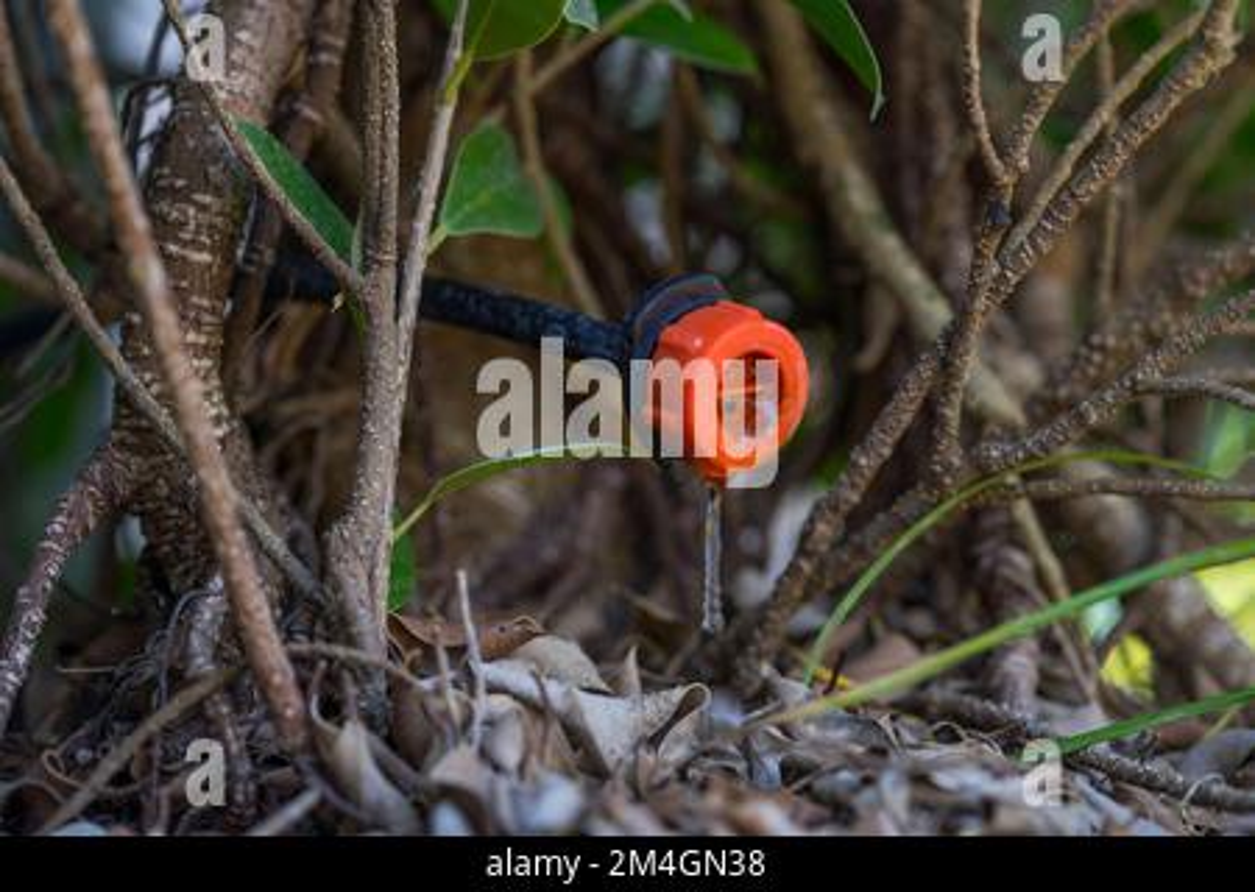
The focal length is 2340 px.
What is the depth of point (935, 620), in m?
0.415
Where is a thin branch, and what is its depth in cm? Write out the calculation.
Location: (1103, 124)
Opposite edges: (1008, 249), (1200, 9)
Span in pixels = sqrt((1200 - 1008)^2 + (249 - 9)^2) = 307 px
Physical span: about 4.2 cm
Depth = focal length * physical span / span in pixels = 2340 * 4.2 / 307 = 32.0 cm
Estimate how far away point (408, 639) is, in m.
0.321
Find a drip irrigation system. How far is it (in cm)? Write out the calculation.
Location: (637, 338)
Opposite edges: (285, 260), (804, 394)
Span in pixels = sqrt((804 - 285)^2 + (394 - 260)^2) = 536 px
Physical span: about 7.3 cm
Depth = focal length * physical span / span in pixels = 2340 * 7.3 / 536 = 31.9 cm
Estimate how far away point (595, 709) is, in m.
0.298
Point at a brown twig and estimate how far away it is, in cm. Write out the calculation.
Location: (548, 193)
Opposite edges: (514, 62), (589, 313)
Span in pixels = sqrt((589 - 514)^2 + (313 - 62)^2) = 262 px
Physical span: about 4.9 cm
Depth = focal length * physical span / span in pixels = 2340 * 4.9 / 262 = 43.8 cm
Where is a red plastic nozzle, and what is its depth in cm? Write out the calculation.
Location: (737, 380)
Opposite edges: (723, 302), (726, 480)
Span in pixels = sqrt((726 - 723)^2 + (480 - 302)^2) = 178 px
Physical span: about 2.4 cm
Depth = focal length * physical span / span in pixels = 2340 * 2.4 / 178 = 31.6 cm
